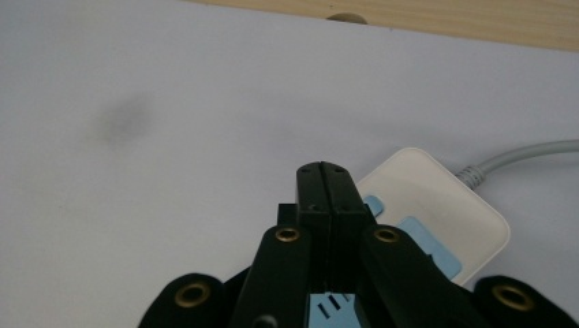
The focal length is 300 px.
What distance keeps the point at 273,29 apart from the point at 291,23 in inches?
0.66

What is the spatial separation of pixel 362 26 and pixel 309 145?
0.119m

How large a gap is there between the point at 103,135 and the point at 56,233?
8.7 cm

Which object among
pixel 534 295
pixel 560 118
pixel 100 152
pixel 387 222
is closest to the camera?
pixel 534 295

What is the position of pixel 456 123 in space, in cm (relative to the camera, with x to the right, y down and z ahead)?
(11.0, -2.6, 19.4)

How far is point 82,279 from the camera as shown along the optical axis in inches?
8.11

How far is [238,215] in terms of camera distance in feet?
0.657

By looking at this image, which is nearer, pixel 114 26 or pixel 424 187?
pixel 424 187

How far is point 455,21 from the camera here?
0.856 ft

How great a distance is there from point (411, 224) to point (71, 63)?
0.371 m

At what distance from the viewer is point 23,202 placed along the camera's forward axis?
0.816 feet

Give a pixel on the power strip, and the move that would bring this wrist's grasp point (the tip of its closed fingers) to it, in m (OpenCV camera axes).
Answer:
(443,208), offset (0.070, 0.016, 0.039)

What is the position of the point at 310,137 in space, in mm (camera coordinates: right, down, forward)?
(16, -19, 214)

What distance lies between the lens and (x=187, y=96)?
25.9cm

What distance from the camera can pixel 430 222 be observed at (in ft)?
0.489

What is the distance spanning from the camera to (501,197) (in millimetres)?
170

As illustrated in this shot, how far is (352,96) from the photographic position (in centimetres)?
22.1

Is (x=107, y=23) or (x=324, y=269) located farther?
(x=107, y=23)
